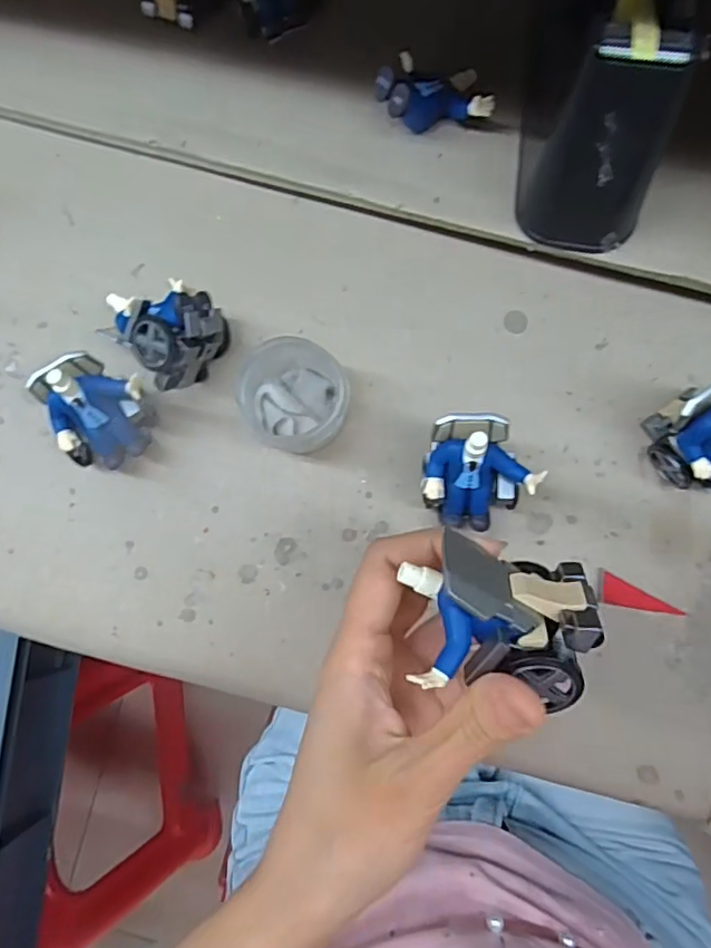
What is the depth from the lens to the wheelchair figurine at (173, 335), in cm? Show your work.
Edges: (112, 293), (202, 382)
Actual size across the view ≈ 6.7 cm
Apparent size = √((202 − 112)² + (382 − 293)²) = 127 px
Focal length ≈ 630 px
Depth = focal length × actual size / apparent size = 630 × 6.7 / 127 = 33.2 cm
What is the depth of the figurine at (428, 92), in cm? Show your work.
Edges: (374, 82), (492, 114)
Actual size across the view ≈ 6.4 cm
Apparent size = √((492 − 374)² + (114 − 82)²) = 122 px
Depth = focal length × actual size / apparent size = 630 × 6.4 / 122 = 33.0 cm
